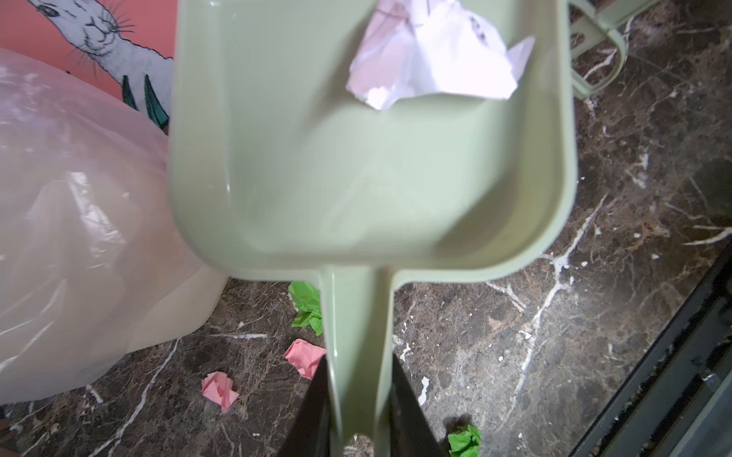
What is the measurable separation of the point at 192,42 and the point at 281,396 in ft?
1.182

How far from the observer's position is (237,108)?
97mm

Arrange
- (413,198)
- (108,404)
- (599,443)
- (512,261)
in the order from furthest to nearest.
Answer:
(108,404), (599,443), (413,198), (512,261)

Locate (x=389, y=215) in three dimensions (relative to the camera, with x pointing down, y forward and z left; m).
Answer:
(-0.002, 0.089, -0.011)

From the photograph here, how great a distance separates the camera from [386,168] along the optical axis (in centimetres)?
9.0

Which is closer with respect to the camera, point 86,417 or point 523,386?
point 523,386

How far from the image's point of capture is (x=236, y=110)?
9.7cm

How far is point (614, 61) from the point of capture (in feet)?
1.146

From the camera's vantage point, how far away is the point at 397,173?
0.089 m

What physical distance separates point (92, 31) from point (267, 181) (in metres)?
0.485

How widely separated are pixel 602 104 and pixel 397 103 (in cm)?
41.2

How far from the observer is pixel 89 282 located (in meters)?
0.161

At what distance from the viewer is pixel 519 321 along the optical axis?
0.991 feet

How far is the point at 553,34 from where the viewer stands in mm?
77

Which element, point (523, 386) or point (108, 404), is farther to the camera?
point (108, 404)

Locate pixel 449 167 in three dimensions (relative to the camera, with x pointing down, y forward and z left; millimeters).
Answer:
(-17, 87, -31)

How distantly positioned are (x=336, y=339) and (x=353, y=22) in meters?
0.100

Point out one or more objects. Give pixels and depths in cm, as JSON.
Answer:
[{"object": "white wad", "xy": [432, 51], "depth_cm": 8.3}, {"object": "dustpan", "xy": [357, 189], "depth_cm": 9.1}]
